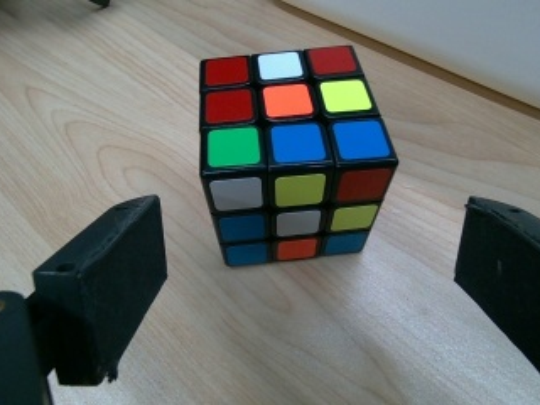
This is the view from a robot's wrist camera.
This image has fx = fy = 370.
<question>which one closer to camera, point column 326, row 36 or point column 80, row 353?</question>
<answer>point column 80, row 353</answer>
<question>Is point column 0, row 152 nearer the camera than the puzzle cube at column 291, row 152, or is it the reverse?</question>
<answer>puzzle cube at column 291, row 152</answer>
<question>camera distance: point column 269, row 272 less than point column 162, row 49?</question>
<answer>Yep.</answer>
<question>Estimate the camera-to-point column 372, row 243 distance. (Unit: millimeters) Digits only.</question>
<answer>150</answer>
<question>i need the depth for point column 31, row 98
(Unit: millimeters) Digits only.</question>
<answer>214</answer>
